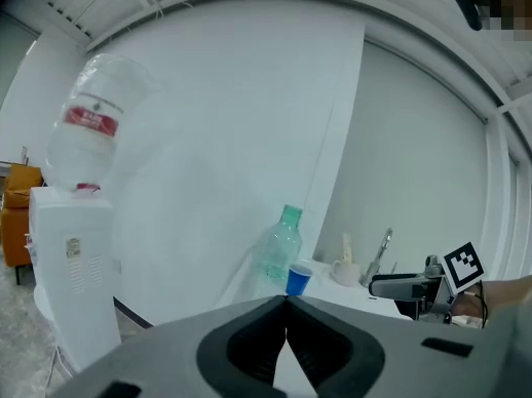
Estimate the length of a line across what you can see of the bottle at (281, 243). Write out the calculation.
True span ≈ 12.5 cm
Opposite edges: (265, 236), (299, 252)
Span in the image = √((299 − 265)² + (252 − 236)²) = 38 px
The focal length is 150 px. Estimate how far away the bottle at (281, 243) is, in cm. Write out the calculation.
Depth = focal length × true span ÷ span in the image = 150 × 12.5 ÷ 38 = 49.3 cm
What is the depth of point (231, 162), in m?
0.631
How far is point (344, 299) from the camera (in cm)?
46.0
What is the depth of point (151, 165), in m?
0.643
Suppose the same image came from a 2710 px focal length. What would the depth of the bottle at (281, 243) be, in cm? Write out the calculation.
Depth = focal length × true span ÷ span in the image = 2710 × 12.5 ÷ 38 = 891.4 cm
